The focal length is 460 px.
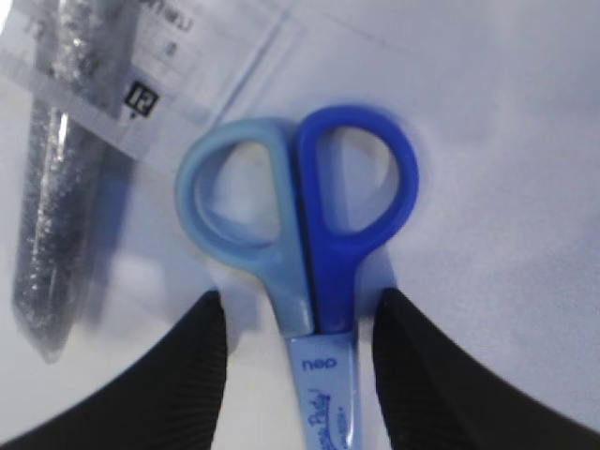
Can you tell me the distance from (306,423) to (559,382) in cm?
7.1

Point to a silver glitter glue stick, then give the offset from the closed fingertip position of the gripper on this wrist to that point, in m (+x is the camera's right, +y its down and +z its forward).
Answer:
(66,207), offset (-0.048, -0.025, -0.024)

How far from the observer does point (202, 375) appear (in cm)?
9.4

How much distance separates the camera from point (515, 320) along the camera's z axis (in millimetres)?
120

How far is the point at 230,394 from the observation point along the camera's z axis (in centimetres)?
13.2

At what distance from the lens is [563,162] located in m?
0.103

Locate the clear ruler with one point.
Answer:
(142, 84)

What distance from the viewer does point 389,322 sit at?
10.2cm

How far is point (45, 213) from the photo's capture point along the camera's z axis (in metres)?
0.097

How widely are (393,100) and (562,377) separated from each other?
9.2 cm

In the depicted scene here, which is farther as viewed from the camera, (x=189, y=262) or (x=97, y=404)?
(x=189, y=262)

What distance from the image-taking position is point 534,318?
0.120 meters

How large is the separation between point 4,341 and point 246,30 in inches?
4.11

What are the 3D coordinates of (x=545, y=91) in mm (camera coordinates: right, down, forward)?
(51, -24, 97)

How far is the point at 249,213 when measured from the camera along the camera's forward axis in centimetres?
10.9

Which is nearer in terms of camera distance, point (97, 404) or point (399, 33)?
point (97, 404)

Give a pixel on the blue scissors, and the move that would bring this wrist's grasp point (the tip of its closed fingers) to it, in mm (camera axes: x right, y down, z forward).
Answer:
(309, 235), offset (3, -19, -17)

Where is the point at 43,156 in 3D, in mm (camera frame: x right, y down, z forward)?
(-52, -10, 93)

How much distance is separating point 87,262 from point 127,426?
0.056 m

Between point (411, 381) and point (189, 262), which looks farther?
point (189, 262)
